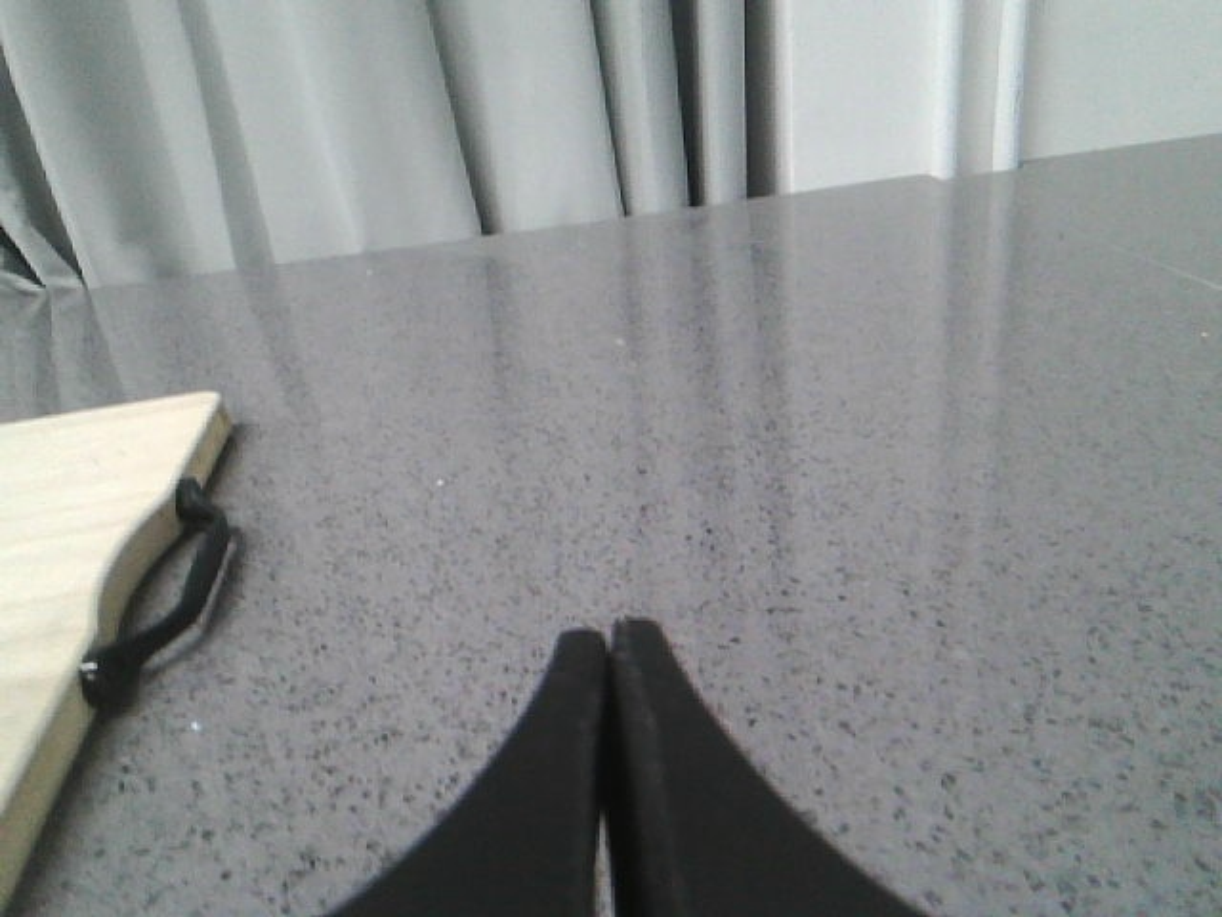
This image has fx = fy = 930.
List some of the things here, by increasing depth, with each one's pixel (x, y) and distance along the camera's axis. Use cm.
black handle: [109, 675], 25.1 cm
light wooden board: [86, 499], 33.1 cm
white curtain: [144, 140], 68.1 cm

